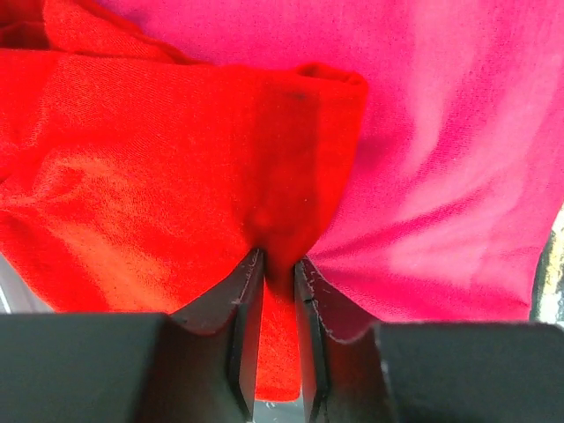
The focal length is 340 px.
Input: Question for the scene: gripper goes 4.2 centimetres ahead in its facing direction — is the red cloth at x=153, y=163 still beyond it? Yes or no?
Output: No
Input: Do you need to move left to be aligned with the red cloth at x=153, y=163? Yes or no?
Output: Yes
